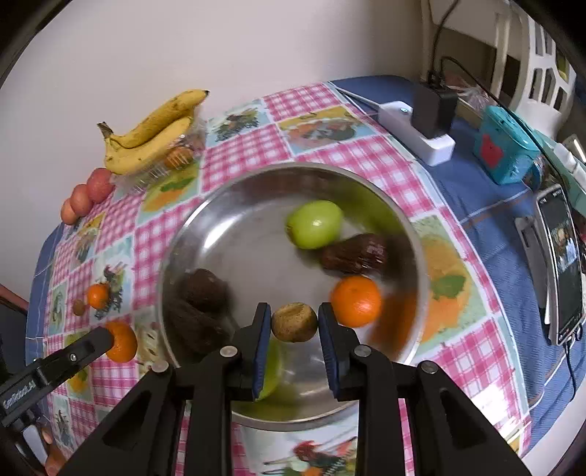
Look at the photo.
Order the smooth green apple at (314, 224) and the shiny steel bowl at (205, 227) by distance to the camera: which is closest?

The smooth green apple, it seems.

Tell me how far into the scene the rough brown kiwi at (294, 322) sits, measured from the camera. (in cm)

About 11.6 centimetres from the camera.

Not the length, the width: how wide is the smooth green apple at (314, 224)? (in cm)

5.1 centimetres wide.

